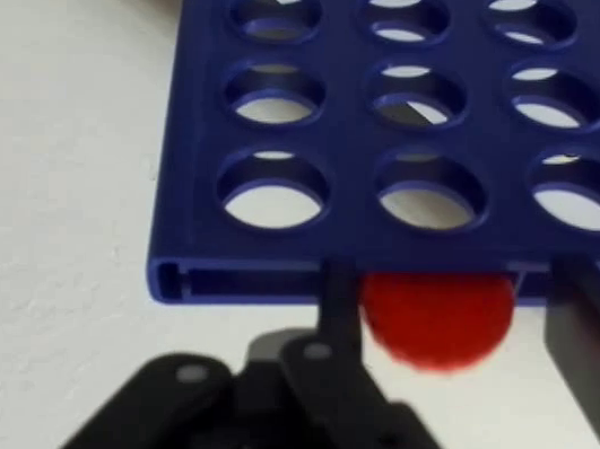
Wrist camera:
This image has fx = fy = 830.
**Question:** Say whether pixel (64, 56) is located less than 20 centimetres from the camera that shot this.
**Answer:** No.

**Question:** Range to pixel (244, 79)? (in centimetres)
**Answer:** Approximately 20.4 centimetres.

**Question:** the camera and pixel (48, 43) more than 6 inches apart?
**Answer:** Yes.

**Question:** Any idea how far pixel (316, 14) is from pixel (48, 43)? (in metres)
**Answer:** Approximately 0.154 metres.

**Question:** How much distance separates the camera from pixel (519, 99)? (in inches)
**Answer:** Approximately 8.1 inches.

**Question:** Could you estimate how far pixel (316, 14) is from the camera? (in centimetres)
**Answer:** Approximately 22.0 centimetres.

